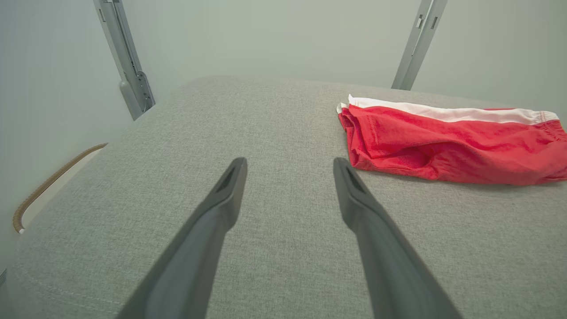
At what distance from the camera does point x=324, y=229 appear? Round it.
Approximately 21 centimeters
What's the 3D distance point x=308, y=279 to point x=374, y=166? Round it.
Approximately 14 centimeters
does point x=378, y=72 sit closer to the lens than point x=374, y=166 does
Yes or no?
No
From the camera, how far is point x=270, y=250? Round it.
Approximately 20 centimeters
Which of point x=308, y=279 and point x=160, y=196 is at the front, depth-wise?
Point x=308, y=279
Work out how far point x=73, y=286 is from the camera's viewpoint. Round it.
Approximately 17 centimeters
